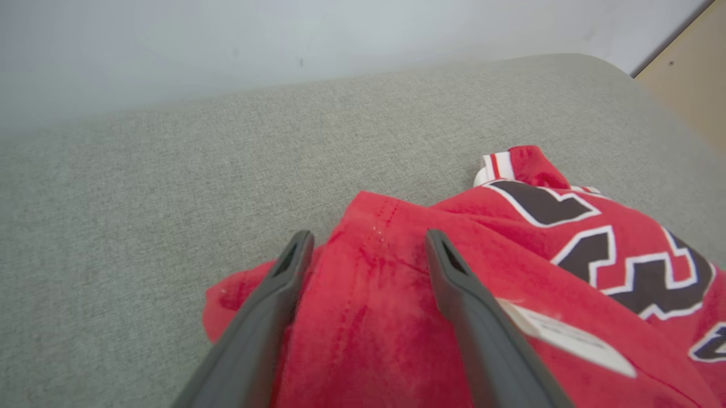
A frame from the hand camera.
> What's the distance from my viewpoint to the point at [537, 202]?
About 0.119 metres.
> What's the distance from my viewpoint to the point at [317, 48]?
About 0.407 metres.
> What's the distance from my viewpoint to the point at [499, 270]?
About 0.100 metres.
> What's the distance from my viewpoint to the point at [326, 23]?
About 0.382 metres.
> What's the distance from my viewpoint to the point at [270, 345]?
About 0.066 metres.
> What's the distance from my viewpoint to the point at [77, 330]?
About 0.115 metres.
